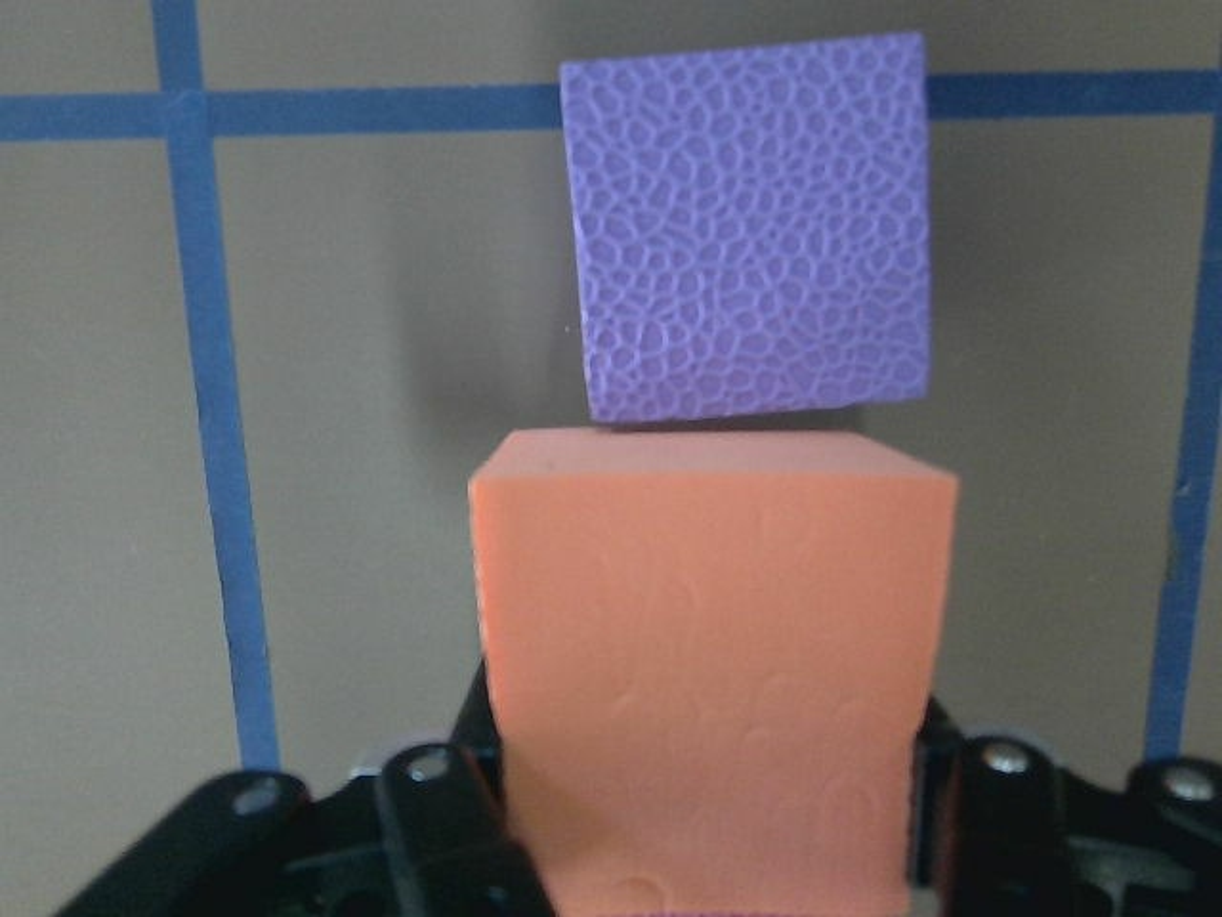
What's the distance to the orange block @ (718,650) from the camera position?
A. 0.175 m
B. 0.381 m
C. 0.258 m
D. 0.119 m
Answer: D. 0.119 m
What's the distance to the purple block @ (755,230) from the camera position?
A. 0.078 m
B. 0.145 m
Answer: B. 0.145 m
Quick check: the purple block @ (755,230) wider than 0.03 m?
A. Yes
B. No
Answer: A. Yes
